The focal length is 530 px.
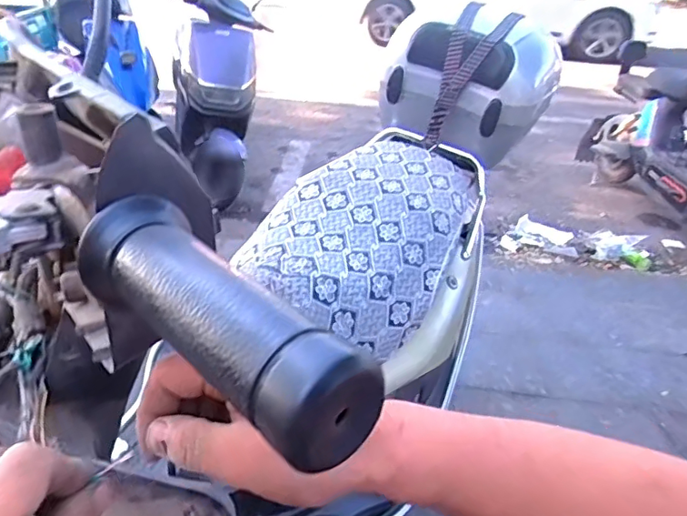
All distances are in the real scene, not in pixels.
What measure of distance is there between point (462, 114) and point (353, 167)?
29.7 centimetres

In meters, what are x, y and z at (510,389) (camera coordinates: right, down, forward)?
(0.537, 0.427, 1.792)

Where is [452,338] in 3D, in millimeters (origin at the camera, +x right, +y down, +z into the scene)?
(211, 156, 1073)

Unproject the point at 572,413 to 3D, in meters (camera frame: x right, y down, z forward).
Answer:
(0.724, 0.495, 1.780)

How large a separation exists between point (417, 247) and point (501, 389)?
1012mm

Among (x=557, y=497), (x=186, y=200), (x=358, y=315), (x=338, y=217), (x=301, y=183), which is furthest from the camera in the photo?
(x=301, y=183)

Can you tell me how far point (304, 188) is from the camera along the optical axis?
104.8 centimetres

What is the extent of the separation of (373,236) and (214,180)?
1.953 meters

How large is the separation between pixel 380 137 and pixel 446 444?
3.575 ft

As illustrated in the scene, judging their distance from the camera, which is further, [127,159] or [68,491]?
[68,491]

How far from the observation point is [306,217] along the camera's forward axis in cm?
96.7

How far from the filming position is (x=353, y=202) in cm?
101.1

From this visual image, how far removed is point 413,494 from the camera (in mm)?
277

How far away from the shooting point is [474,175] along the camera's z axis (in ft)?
4.138

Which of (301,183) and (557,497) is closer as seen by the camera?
(557,497)

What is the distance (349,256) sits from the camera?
2.930ft

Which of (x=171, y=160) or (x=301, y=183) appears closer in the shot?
(x=171, y=160)

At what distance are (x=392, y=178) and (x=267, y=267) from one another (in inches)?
15.30

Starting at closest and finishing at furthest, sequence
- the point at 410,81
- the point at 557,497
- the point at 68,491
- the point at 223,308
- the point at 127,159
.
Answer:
1. the point at 223,308
2. the point at 127,159
3. the point at 68,491
4. the point at 557,497
5. the point at 410,81

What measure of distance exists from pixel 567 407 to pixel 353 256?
1236mm

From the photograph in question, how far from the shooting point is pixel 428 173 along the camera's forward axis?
113.8cm

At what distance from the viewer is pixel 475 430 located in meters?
0.305

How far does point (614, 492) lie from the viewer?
297 millimetres
